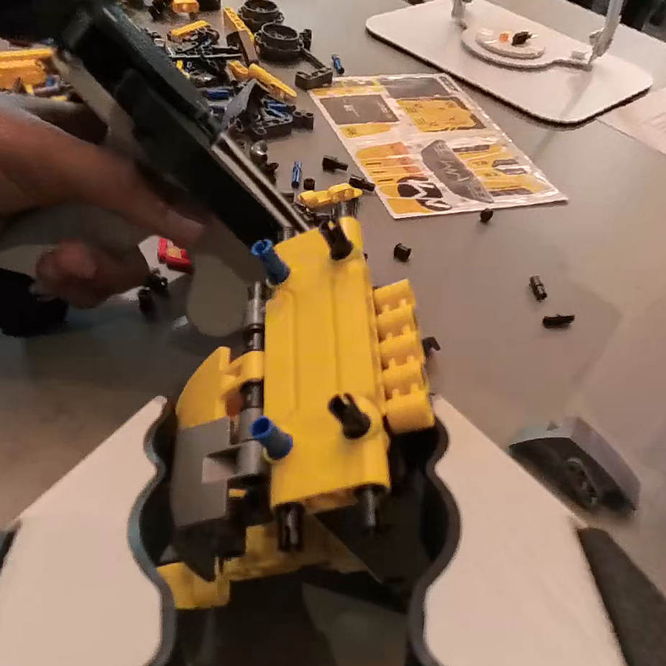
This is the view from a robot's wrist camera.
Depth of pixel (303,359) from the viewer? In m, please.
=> Somewhere near 0.124 meters.
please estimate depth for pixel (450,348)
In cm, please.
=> It's 30.1 centimeters away.
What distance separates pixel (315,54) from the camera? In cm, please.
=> Its depth is about 55.0 centimeters.
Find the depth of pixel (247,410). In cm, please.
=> 12.4 centimeters.
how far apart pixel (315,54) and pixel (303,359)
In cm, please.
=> approx 48.3 centimeters
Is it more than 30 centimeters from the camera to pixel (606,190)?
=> Yes
